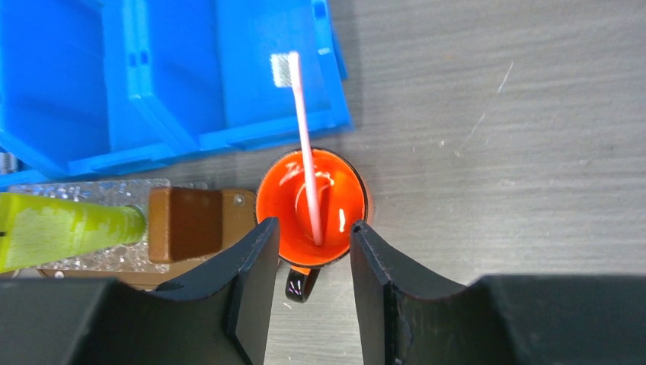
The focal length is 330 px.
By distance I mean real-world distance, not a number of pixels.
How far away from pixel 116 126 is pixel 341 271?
313mm

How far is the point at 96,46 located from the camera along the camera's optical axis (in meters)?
0.387

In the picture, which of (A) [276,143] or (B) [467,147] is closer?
(B) [467,147]

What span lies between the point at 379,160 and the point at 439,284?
9.73 inches

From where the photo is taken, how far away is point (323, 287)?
1.058ft

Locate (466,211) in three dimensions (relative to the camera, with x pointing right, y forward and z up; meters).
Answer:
(0.134, 0.297, -0.023)

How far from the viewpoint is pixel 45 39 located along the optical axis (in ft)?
1.086

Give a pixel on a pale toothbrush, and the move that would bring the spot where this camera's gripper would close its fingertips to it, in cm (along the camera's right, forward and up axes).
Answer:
[302, 137], offset (-0.8, 8.2, 5.3)

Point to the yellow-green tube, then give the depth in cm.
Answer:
(68, 228), 21.0 cm

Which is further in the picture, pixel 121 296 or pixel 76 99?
pixel 76 99

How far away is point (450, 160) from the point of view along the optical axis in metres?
0.303

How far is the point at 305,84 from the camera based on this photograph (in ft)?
1.115

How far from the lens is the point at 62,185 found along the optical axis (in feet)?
0.942

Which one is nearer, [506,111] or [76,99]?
[506,111]

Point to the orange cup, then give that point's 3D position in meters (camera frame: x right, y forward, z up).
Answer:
(278,201), at (-0.033, 0.271, -0.012)

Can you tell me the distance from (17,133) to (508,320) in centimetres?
39.4

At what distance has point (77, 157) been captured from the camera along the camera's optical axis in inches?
13.55

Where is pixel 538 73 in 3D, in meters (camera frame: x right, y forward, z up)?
(0.196, 0.291, 0.101)

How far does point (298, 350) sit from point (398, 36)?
32.6cm

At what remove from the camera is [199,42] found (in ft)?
1.070
